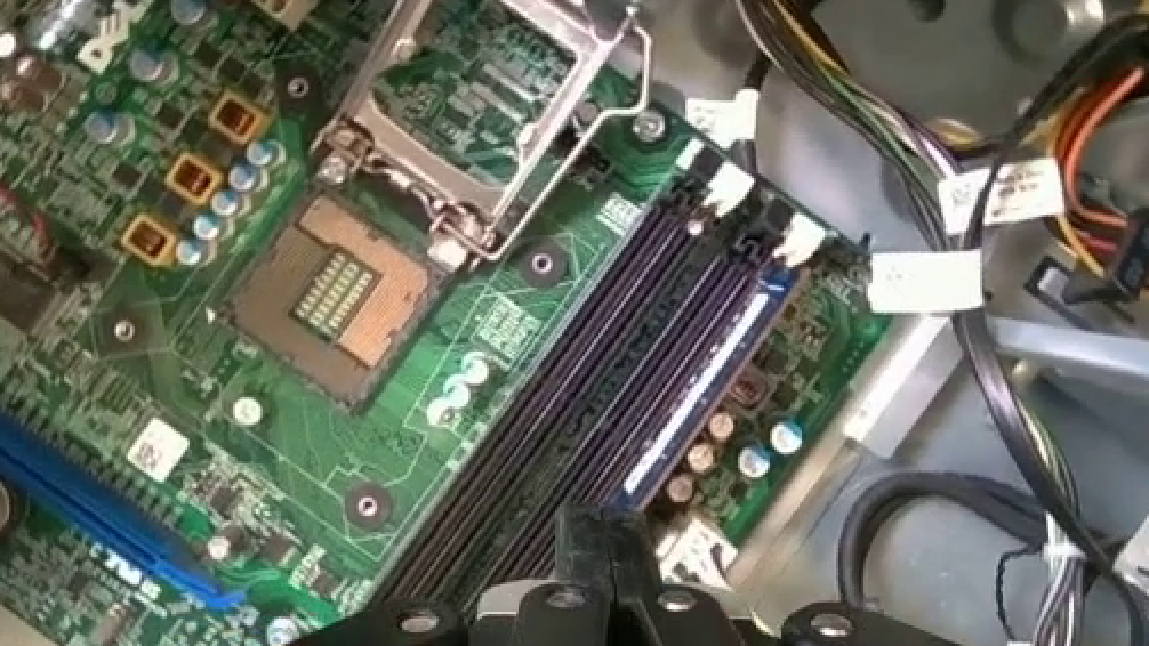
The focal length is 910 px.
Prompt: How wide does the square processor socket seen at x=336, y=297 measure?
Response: Approx. 4.1 cm

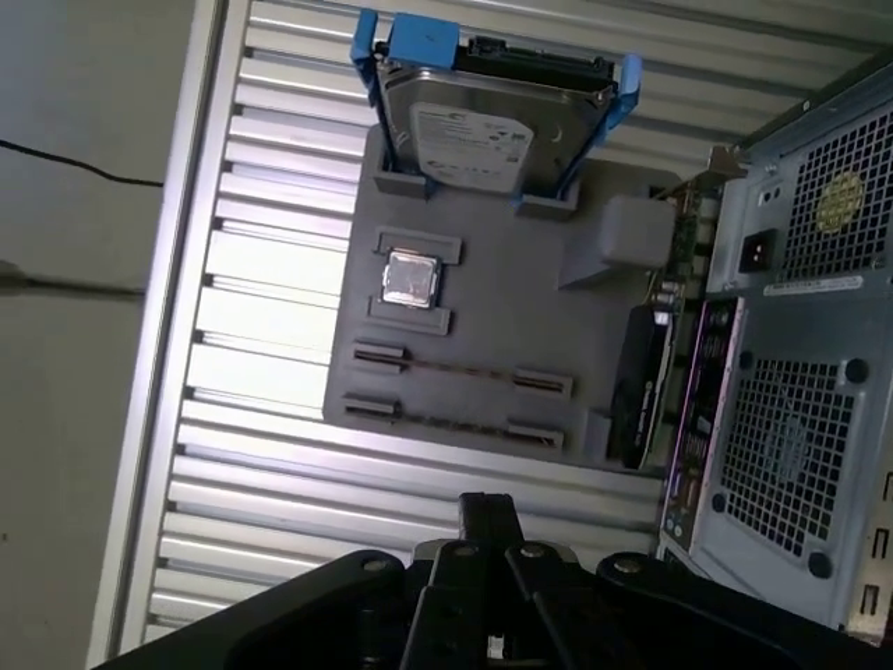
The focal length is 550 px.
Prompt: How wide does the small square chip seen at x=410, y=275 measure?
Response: Approx. 3.4 cm

